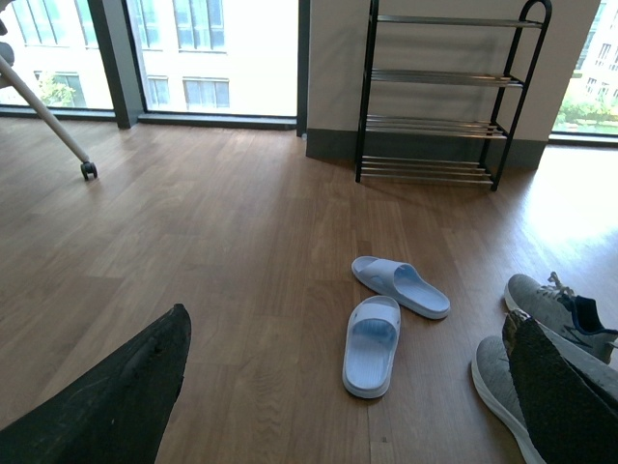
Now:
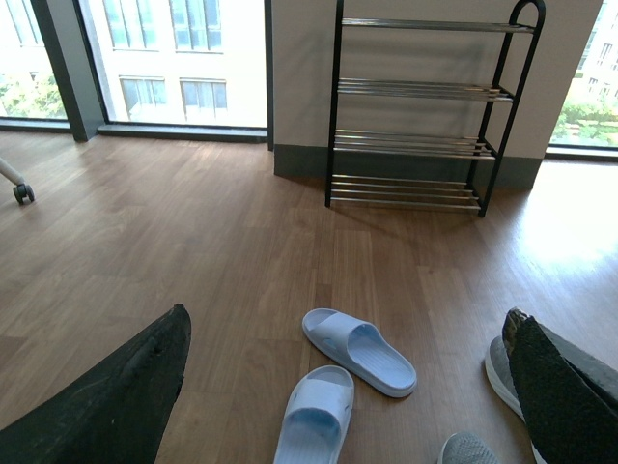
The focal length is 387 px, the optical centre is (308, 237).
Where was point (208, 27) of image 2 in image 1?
[211, 27]
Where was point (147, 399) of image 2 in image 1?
on the gripper
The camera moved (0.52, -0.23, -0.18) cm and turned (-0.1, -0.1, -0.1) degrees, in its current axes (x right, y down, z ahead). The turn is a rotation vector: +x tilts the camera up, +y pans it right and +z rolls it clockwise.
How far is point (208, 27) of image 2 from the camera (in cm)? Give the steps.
Same point in image 1: (211, 27)
Lens distortion: small
With the camera's turn undone = (211, 27) rotated by (0.1, 0.1, 0.1) degrees = (212, 26)
Disparity in x = 212 - 208 = 4 px, too small to triangulate
Estimated depth ≈ 168.9 cm
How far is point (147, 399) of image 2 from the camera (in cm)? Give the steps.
Same point in image 1: it moves with the camera, so can't triangulate
Estimated depth ≈ 7.8 cm
